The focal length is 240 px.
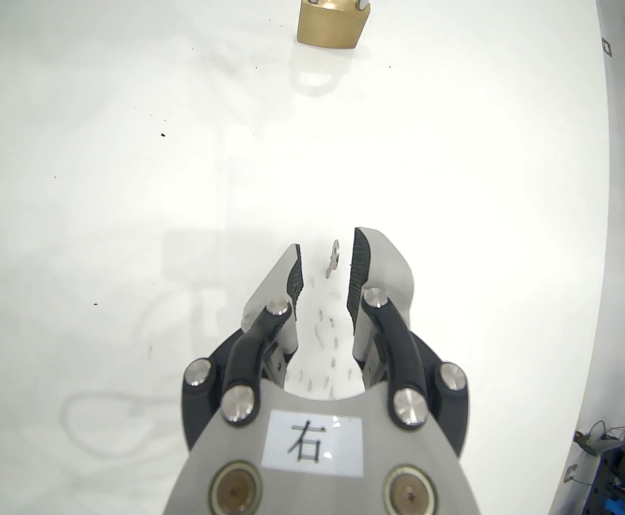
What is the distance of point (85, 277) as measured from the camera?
0.139 meters

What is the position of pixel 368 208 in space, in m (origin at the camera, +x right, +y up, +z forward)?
(0.039, 0.027, 0.174)

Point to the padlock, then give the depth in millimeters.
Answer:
(333, 22), 148 millimeters

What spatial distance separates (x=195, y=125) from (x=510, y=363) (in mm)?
326

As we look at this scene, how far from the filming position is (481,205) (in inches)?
7.57

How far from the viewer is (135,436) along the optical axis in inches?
5.67

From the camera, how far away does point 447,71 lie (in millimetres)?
185

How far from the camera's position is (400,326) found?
7.3cm

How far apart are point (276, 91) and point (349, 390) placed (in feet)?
0.744

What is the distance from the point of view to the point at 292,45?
0.537 feet

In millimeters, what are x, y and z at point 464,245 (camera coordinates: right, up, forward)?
(122, -1, 190)

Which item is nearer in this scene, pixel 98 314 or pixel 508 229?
pixel 98 314

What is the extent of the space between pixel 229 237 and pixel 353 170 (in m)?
0.100

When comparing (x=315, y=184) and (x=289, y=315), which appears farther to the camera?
(x=315, y=184)

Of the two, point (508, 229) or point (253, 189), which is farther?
point (508, 229)

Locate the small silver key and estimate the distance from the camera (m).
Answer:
[334, 259], 0.162 m

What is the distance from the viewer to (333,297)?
169mm

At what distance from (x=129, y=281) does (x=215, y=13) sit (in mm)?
197

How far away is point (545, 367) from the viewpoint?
0.210 m
